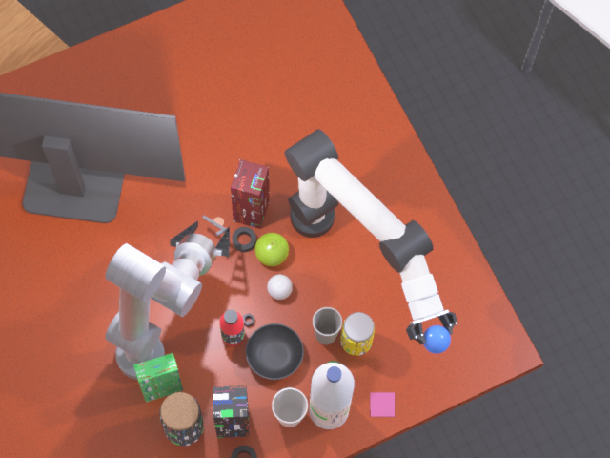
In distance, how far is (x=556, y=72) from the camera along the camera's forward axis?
4.16 meters

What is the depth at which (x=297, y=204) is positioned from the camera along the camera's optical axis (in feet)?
10.33

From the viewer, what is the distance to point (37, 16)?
4193 mm

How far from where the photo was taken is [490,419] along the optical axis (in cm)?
378.9

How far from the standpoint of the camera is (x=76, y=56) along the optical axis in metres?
3.42

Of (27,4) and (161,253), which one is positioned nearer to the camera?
(161,253)

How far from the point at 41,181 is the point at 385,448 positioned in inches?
46.19

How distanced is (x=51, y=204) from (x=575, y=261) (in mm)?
1508

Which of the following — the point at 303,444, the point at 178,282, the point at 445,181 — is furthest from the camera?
the point at 445,181

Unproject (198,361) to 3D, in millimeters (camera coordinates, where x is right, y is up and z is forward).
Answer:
(-237, -295, 3159)

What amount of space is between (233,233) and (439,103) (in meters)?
1.10

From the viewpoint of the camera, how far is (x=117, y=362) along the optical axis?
3122 mm

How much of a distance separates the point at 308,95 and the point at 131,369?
791 millimetres

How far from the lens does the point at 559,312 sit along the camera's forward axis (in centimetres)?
389.8

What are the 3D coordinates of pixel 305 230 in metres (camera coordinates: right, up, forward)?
(0.001, -0.003, 3.237)

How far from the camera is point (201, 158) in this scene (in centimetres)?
333.2

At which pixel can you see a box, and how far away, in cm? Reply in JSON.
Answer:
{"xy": [231, 411], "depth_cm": 292.4}

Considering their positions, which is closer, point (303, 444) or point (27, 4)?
point (303, 444)
